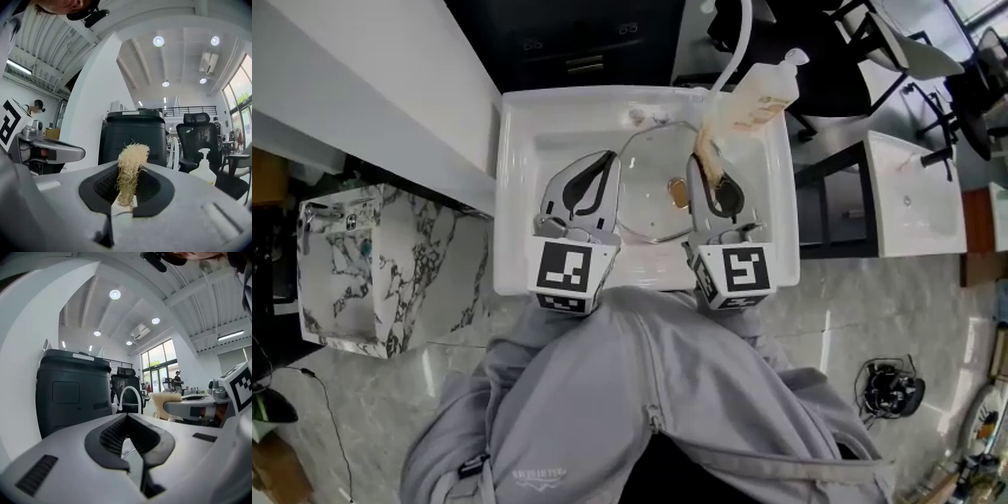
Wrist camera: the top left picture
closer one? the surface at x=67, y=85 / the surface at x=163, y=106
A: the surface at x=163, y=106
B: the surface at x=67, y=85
B
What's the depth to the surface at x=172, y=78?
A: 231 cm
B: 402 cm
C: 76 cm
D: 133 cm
B
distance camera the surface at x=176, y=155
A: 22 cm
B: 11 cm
A
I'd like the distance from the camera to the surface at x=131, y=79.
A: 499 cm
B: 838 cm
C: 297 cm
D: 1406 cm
A
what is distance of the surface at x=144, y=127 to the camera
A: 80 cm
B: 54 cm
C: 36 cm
B
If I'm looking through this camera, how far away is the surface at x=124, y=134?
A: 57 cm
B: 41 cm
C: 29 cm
A
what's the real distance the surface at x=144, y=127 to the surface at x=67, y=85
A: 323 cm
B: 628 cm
A
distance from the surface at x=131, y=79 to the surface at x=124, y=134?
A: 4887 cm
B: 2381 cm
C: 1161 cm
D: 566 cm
D
